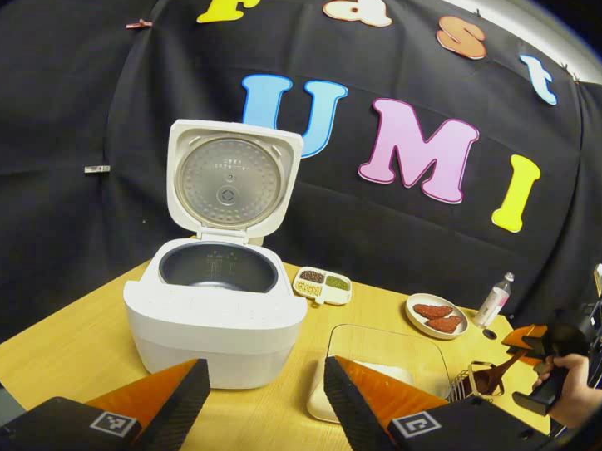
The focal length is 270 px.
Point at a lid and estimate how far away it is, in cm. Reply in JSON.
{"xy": [230, 160], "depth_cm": 45.2}
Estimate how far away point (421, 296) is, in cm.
66.0
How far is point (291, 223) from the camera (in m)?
0.81
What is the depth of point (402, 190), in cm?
69.3
